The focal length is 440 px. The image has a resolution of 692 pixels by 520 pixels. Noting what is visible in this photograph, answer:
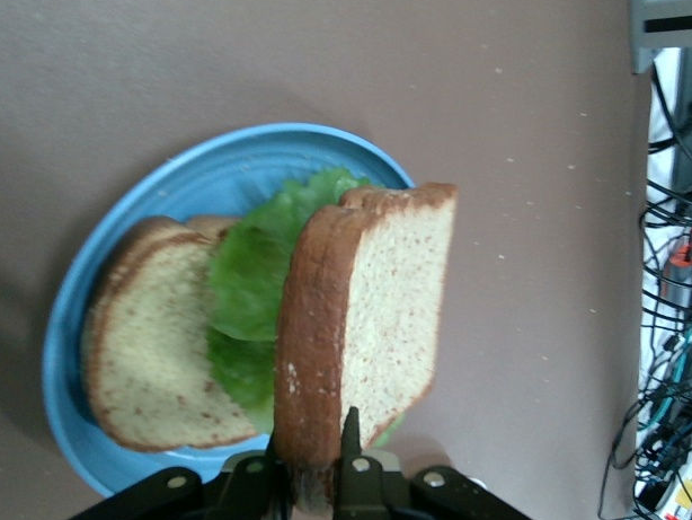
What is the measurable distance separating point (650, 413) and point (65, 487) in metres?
0.980

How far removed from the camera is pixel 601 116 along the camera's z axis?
37.0 cm

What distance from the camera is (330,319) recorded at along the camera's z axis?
11.0 centimetres

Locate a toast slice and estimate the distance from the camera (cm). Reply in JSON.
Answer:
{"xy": [161, 342], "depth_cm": 17.2}

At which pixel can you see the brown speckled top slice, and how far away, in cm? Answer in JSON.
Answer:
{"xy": [370, 331], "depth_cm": 16.1}

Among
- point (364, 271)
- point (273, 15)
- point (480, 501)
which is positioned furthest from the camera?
point (273, 15)

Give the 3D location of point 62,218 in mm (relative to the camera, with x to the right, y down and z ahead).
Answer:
(-106, -15, 161)

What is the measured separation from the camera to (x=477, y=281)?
335mm

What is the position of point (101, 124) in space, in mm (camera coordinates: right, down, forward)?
(-89, -49, 159)

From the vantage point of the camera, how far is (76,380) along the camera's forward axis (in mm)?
162

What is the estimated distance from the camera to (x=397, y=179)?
0.722 ft

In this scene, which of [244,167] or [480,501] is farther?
[244,167]

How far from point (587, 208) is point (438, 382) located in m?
0.220

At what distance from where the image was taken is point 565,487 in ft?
2.139

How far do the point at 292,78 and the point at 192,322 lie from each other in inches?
4.55

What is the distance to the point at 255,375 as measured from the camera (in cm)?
18.4

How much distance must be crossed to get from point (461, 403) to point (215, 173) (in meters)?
0.301

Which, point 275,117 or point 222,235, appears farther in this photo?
point 275,117

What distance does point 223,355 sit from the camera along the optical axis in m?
0.184
